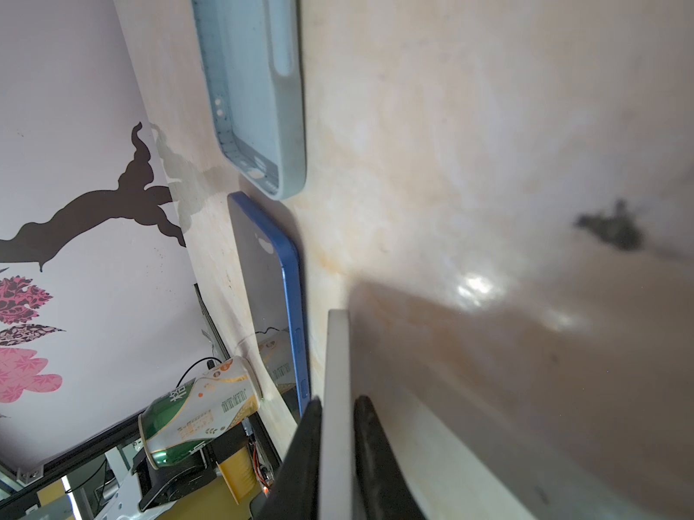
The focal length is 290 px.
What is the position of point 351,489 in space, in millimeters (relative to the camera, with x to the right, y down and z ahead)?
(1, 45, 63)

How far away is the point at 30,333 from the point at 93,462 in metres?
0.435

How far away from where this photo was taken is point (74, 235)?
1.587 feet

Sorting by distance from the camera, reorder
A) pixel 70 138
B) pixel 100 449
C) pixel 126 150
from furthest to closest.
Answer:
pixel 100 449
pixel 126 150
pixel 70 138

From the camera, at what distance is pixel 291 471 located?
6.6cm

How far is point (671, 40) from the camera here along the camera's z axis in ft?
0.106

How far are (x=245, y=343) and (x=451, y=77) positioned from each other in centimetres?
33.1

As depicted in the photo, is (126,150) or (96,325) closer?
(126,150)

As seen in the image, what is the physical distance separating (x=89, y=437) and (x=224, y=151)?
86.4 centimetres

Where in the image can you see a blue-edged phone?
[269,293]

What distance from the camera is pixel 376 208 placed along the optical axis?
81 mm

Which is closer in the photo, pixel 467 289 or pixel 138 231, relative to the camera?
pixel 467 289

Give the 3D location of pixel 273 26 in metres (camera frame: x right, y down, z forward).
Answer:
(-0.020, -0.059, 0.075)

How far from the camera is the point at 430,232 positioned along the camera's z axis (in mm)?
68

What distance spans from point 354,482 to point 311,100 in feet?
0.315

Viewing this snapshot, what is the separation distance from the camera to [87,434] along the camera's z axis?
665mm

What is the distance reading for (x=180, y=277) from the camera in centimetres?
63.9

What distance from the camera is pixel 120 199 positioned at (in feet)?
1.648
